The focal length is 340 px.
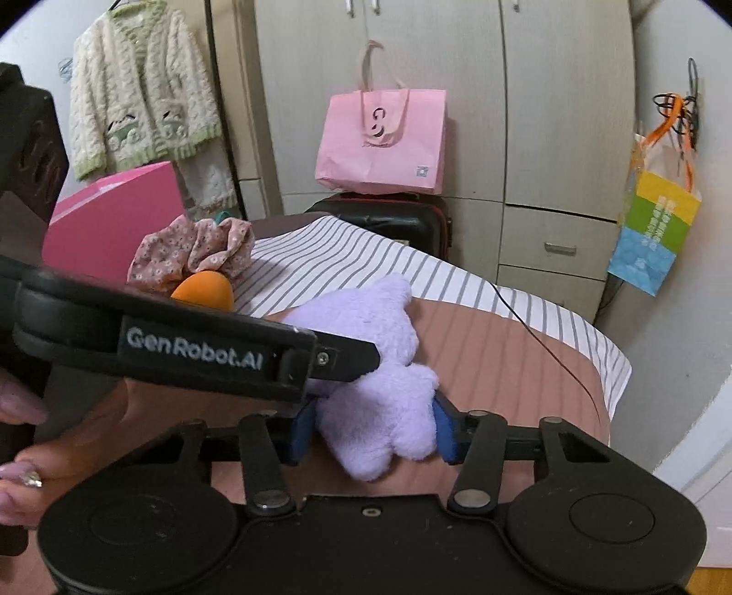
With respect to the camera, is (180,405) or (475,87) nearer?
(180,405)

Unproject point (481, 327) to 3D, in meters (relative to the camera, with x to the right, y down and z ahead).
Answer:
(0.070, 0.002, 0.209)

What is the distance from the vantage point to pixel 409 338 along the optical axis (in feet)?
0.542

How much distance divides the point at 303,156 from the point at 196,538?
1.058 metres

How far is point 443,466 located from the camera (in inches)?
5.49

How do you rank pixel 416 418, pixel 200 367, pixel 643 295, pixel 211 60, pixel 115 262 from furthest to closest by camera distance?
pixel 211 60 → pixel 643 295 → pixel 115 262 → pixel 416 418 → pixel 200 367

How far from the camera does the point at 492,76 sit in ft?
2.058

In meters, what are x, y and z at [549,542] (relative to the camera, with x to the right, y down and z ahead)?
(0.028, 0.034, 0.040)

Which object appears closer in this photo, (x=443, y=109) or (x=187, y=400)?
(x=187, y=400)

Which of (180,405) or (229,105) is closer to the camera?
(180,405)

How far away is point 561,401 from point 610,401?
0.253 feet

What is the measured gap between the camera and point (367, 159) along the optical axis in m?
0.745

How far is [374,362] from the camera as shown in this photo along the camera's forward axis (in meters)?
0.145

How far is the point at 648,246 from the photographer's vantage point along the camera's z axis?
0.381 m

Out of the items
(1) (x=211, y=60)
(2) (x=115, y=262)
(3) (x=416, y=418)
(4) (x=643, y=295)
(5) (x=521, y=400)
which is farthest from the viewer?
(1) (x=211, y=60)

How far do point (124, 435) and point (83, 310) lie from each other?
143 mm

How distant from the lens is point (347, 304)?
0.530 feet

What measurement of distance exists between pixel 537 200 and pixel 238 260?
815 millimetres

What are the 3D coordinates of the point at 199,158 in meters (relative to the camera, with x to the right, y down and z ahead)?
(-0.638, -0.619, 1.052)

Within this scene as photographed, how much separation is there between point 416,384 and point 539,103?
0.835 meters

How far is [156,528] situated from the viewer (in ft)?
0.139

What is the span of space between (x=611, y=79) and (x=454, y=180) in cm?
53.0

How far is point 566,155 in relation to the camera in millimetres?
680
